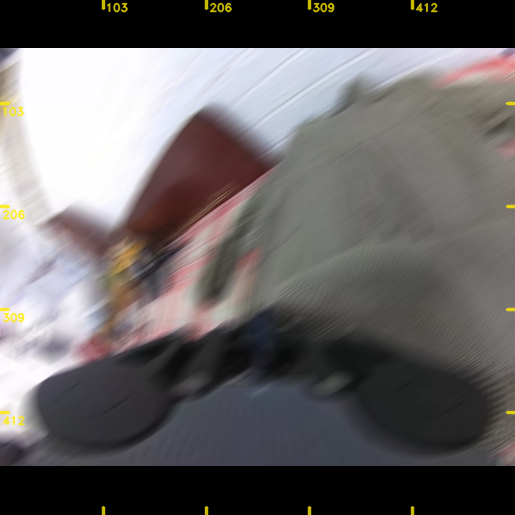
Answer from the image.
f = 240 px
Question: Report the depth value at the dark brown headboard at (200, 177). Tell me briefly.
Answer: Depth: 63.3 centimeters.

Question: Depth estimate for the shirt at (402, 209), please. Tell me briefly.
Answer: About 25.1 centimeters.

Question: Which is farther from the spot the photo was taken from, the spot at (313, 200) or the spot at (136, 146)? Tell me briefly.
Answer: The spot at (136, 146), I'd say.

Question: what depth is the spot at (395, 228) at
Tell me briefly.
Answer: 24.9 centimeters.

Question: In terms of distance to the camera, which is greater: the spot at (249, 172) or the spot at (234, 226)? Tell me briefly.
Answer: The spot at (249, 172) is further away.

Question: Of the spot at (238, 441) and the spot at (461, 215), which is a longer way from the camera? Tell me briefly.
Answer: Looks like the spot at (461, 215).

